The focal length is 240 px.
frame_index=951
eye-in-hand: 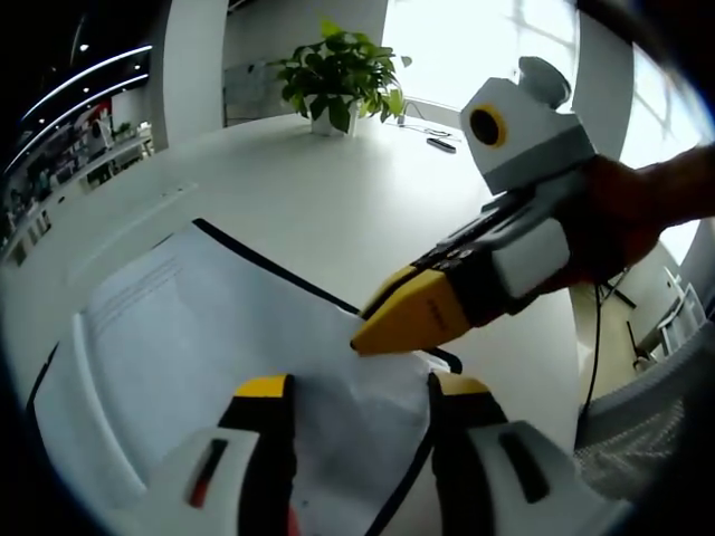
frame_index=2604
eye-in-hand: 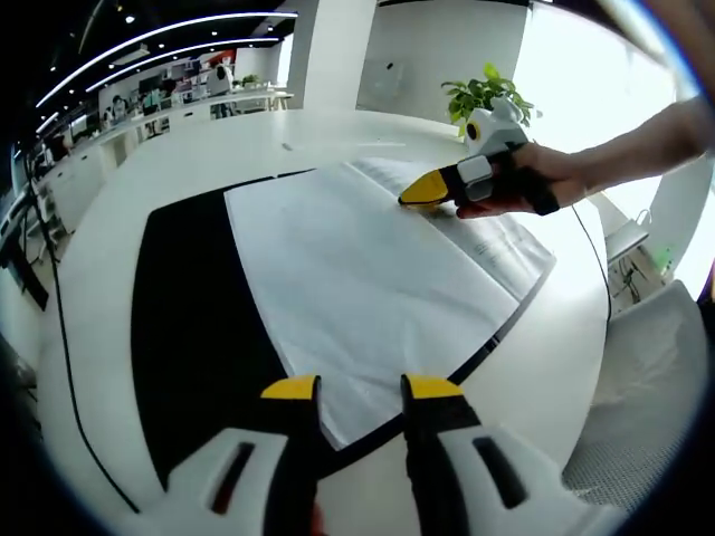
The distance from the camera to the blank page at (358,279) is 18.1 centimetres.
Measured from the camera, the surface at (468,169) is 20.0 centimetres away.
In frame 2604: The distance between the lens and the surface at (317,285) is 17.2 centimetres.
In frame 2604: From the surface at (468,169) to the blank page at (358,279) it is 15.3 centimetres.
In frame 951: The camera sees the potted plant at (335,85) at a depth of 46.2 centimetres.
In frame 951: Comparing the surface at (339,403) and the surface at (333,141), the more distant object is the surface at (333,141).
